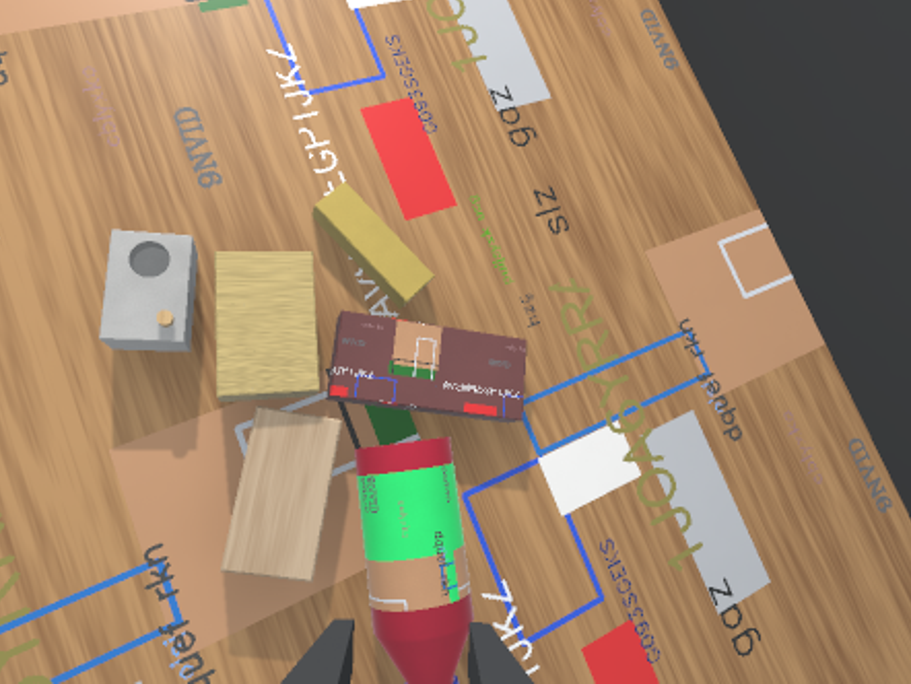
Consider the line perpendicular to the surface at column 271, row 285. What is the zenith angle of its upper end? ~0 deg
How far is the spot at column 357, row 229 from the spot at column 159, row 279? ~121 millimetres
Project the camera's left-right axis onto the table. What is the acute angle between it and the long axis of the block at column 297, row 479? ~82 deg
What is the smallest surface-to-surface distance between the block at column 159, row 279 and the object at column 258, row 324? ~13 millimetres
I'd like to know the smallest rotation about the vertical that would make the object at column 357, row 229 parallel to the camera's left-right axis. ~44 deg
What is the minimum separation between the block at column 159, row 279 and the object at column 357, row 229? ~76 millimetres
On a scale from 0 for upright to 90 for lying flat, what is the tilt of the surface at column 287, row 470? ~90 deg
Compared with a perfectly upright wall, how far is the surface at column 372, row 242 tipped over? ~90 deg
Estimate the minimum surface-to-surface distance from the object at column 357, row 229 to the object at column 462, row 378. ~13 millimetres
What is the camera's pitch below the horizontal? ~69 deg
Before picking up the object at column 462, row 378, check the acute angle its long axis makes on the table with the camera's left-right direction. ~5 deg
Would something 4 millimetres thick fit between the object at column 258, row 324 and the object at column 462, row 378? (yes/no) Yes
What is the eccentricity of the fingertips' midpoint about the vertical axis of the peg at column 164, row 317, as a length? ~145 millimetres
